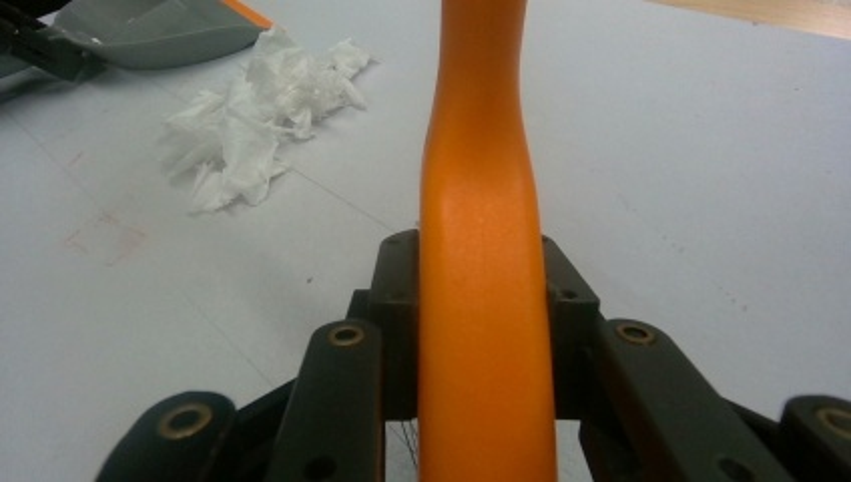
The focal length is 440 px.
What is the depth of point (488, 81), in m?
0.09
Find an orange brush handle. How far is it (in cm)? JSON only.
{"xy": [486, 370], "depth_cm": 7.0}
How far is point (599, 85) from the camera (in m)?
0.29
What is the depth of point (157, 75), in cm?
35.8
